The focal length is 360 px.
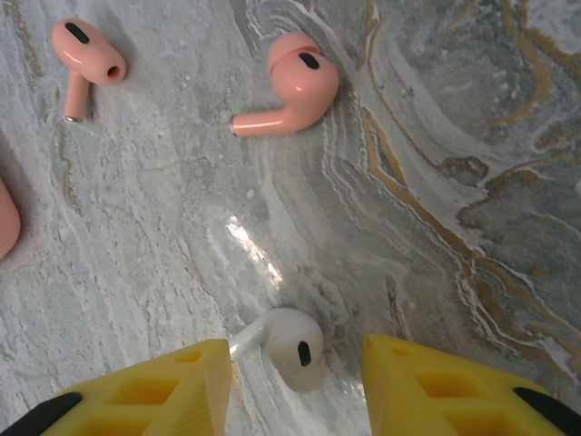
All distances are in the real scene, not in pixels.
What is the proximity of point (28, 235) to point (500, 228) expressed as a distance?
0.556ft

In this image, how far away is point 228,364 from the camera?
0.299 feet

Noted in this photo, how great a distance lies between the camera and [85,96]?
0.399 ft

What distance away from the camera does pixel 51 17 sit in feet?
0.42

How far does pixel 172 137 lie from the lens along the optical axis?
11.2 centimetres

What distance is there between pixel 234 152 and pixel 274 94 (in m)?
0.02

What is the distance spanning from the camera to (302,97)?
0.08m

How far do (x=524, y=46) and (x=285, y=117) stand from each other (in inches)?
2.15

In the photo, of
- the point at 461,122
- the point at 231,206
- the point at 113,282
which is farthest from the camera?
the point at 113,282

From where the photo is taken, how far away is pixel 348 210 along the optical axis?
0.09 metres

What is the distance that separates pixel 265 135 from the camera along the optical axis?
3.93 inches

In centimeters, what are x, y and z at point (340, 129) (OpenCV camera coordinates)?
(1.3, -2.3, 9.2)

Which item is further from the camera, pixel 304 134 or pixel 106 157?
pixel 106 157

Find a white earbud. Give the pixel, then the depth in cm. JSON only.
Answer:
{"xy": [292, 349], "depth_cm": 8.7}

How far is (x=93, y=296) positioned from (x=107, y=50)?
0.09 m

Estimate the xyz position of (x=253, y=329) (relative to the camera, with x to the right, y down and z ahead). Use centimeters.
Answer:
(-1.1, 3.2, 10.3)

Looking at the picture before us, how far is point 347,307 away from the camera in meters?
0.10
